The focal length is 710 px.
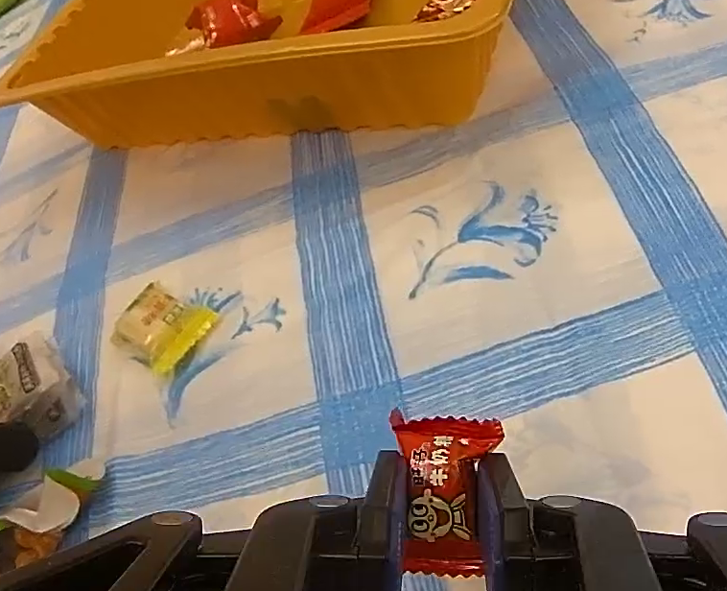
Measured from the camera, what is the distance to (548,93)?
283mm

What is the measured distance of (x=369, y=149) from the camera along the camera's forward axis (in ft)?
0.980

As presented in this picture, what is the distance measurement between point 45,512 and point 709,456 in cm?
20.1

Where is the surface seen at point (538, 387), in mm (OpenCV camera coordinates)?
(51, 27, 207)

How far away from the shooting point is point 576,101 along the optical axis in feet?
0.900

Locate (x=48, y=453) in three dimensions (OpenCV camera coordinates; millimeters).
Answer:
(-125, 61, 258)

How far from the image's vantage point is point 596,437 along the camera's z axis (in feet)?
0.626

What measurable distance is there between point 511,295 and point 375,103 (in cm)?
10.5

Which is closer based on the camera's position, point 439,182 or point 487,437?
point 487,437

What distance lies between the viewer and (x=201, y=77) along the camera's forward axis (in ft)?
0.941

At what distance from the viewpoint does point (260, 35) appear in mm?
367

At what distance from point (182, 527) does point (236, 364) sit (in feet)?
0.544

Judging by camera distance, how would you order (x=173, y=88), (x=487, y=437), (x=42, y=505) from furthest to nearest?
(x=173, y=88) > (x=42, y=505) > (x=487, y=437)

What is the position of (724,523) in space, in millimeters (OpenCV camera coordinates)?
(46, 30, 81)

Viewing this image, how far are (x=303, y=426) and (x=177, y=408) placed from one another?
52mm

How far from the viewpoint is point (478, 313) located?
0.230 metres

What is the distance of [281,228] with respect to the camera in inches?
11.27

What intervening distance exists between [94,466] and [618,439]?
17.6 cm

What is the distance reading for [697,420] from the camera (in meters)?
0.182

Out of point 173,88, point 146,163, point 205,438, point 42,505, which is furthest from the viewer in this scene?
point 146,163

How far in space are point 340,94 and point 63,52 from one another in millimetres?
187

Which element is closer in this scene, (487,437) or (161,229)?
(487,437)
